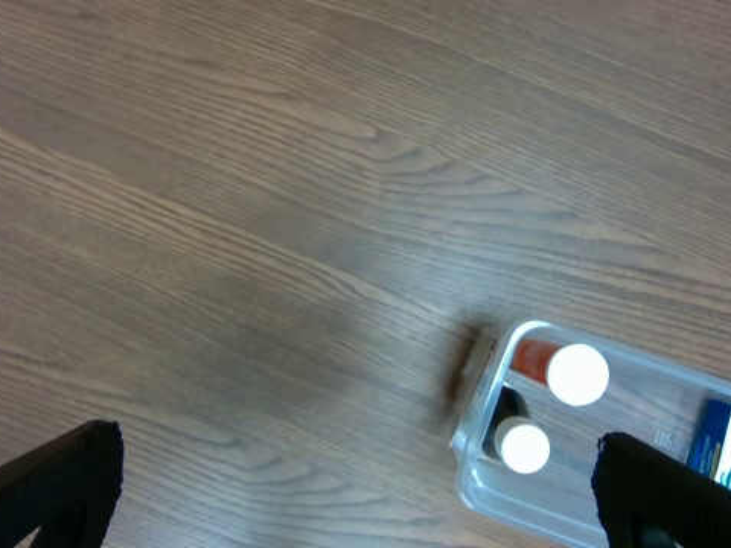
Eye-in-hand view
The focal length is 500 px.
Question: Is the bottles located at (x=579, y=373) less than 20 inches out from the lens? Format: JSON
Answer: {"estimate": true}

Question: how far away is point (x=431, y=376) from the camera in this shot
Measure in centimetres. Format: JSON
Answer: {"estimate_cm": 41.5}

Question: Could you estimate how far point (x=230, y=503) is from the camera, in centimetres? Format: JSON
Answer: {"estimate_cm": 40.5}

